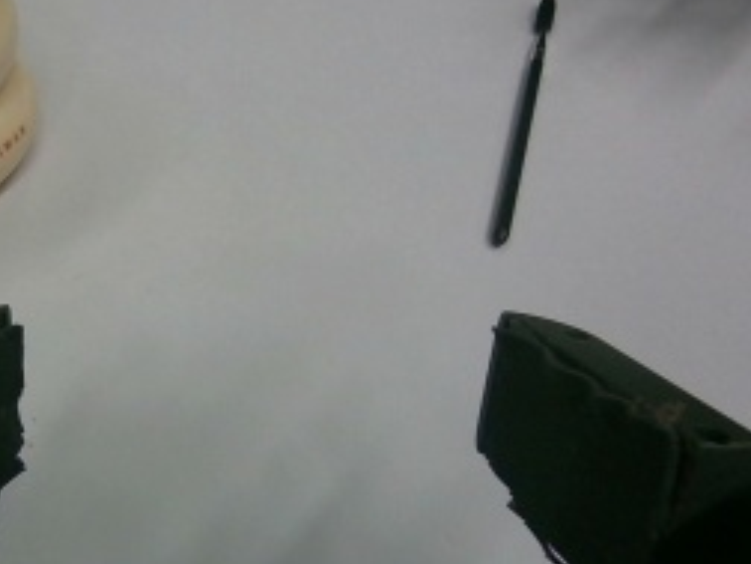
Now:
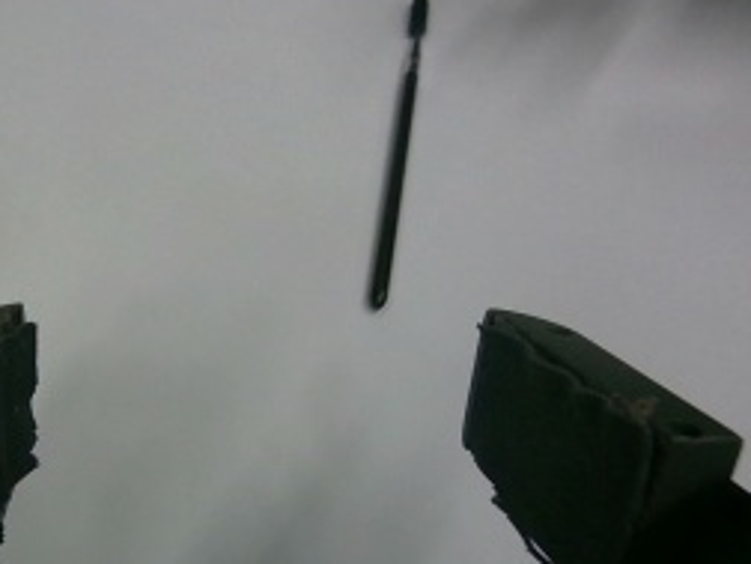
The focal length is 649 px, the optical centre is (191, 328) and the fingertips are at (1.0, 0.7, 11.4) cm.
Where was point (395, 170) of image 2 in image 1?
[520, 137]
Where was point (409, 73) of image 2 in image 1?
[535, 61]
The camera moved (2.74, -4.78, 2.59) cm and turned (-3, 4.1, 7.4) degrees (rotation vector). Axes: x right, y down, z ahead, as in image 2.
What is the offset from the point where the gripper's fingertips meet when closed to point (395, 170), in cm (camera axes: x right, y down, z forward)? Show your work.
In image 1: (520, 137)
Lens distortion: small
Corrected for the turn = (520, 137) rotated by (3, -4.1, -7.4) degrees = (440, 69)
Parallax in y = 69 - 170 = -101 px
Pixels from centre = 69 - 328 = -259 px
Depth = (focal length · move down - pixels from centre · move ahead) / parallax = (649 · (-4.78) - (-259) · 2.59) / (-101) = (-3102.22 - (-670.81)) / (-101) = -2431.41 / (-101) = 24.1 cm
Right of the camera = (x - centre x) · depth / focal length = (395 - 191) · 24.1 / 649 = 7.6 cm
Down from the camera = (y - centre y) · depth / focal length = (170 - 328) · 24.1 / 649 = -5.9 cm
From the fingertips = (right, down, depth) - fingertips = (7.6, -5.9, 24.1) - (1.0, 0.7, 11.4) = (6.6, -6.6, 12.7) cm
Between the fingers? no
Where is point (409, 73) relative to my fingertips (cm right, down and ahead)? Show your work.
In image 1: (535, 61)
Lens distortion: small
Corrected for the turn = (535, 61) rotated by (3, -4.1, -7.4) degrees = (447, -9)
Parallax in y = -9 - 73 = -82 px
Pixels from centre = -9 - 328 = -337 px
Depth = (focal length · move down - pixels from centre · move ahead) / parallax = (649 · (-4.78) - (-337) · 2.59) / (-82) = (-3102.22 - (-872.83)) / (-82) = -2229.39 / (-82) = 27.2 cm
Right of the camera = (x - centre x) · depth / focal length = (409 - 191) · 27.2 / 649 = 9.1 cm
Down from the camera = (y - centre y) · depth / focal length = (73 - 328) · 27.2 / 649 = -10.7 cm
From the fingertips = (right, down, depth) - fingertips = (9.1, -10.7, 27.2) - (1.0, 0.7, 11.4) = (8.1, -11.4, 15.8) cm
Between the fingers? no
